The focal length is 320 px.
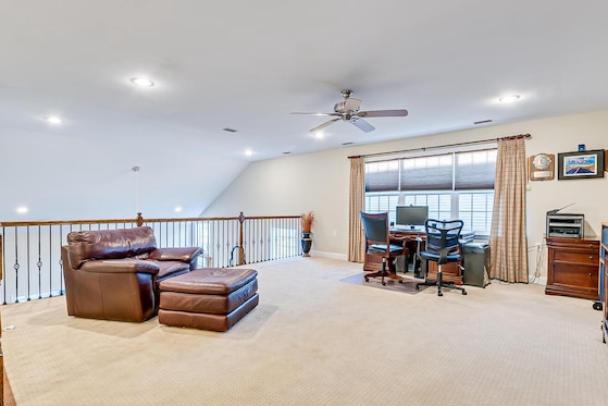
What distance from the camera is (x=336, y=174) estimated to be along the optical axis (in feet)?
23.5

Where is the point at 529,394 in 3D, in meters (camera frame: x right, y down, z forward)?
(1.39, 1.19, 2.00)

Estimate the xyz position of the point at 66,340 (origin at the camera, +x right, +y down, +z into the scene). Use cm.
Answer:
(-204, 118, 273)

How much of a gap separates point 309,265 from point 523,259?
351 centimetres

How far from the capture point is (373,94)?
3.75 m

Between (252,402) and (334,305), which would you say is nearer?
(252,402)

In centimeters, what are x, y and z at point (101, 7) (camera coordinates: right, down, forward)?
(-132, -128, 210)

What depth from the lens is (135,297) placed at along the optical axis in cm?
309

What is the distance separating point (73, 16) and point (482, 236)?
19.0ft

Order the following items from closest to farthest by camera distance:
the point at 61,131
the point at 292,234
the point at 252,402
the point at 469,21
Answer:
the point at 252,402 → the point at 469,21 → the point at 61,131 → the point at 292,234

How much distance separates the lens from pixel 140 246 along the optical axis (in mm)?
3944

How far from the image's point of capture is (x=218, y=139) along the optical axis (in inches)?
246

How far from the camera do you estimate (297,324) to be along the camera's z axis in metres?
3.13

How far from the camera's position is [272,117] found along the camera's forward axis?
15.4 ft

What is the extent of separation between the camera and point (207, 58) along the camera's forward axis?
2864 millimetres

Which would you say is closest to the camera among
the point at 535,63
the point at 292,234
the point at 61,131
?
the point at 535,63

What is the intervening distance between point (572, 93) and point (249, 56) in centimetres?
362

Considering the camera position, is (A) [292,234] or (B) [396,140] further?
(A) [292,234]

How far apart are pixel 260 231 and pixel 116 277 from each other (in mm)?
5720

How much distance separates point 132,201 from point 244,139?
3836mm

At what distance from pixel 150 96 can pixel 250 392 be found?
3.40 m

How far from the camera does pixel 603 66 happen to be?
303 centimetres

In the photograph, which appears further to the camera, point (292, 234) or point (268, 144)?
point (292, 234)
